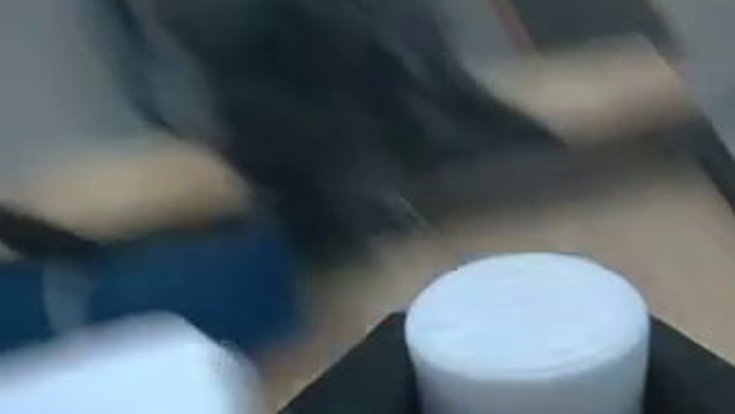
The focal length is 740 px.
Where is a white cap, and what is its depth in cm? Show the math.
Location: (526, 326)
Edge pixels: (417, 381), (642, 381)
Span in pixels = 642 - 417 = 225 px
Actual span ≈ 2.6 cm
Distance = focal length * actual span / span in pixels = 740 * 2.6 / 225 = 8.6 cm
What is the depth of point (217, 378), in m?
0.372
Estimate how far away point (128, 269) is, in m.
0.590
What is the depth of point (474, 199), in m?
0.672
